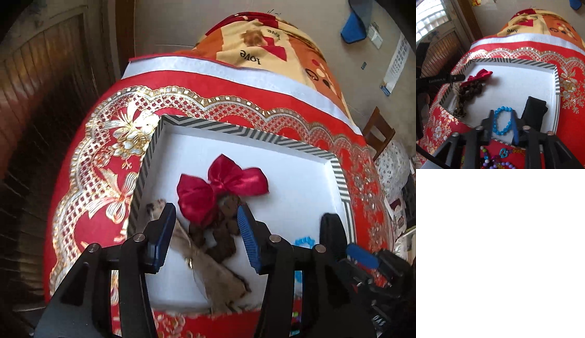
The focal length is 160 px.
**Pixel (164, 76) further away than the red bow at (223, 185)?**
yep

**I'm trying to figure out if pixel (332, 152) or pixel (104, 152) is closer to the camera. Which?**
pixel (104, 152)

**Please verify whether the lens is less than 4 cm from pixel (249, 240).**
nope

**what depth is pixel (320, 100) at
Answer in centimeters. Roughly is fine. Number only.**
29

**which one closer to camera, pixel (262, 85) or pixel (154, 52)?**
pixel (262, 85)

**Report the point-to-point distance between pixel (262, 85) and pixel (104, 152). Answer in centimeters. Roughly is fine. Number only.**
31

